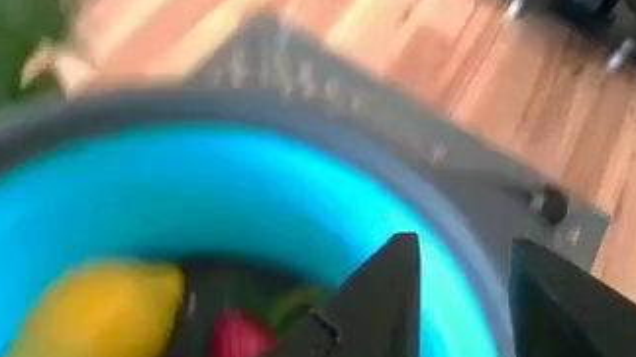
If the orange-yellow pear-shaped toy fruit at (99, 324) and the red strawberry at (242, 336) were both pushed leftward across the camera's view, which of the orange-yellow pear-shaped toy fruit at (99, 324) or the red strawberry at (242, 336) would be in the lead?
the orange-yellow pear-shaped toy fruit

If the gripper's shell got scuffed by the red strawberry at (242, 336), which side, left or right in the camera's view, would the scuff most likely be on?
left

If the camera rolled a half turn around its lens axis, which side of the image would the orange-yellow pear-shaped toy fruit at (99, 324) be on, right or left?
right

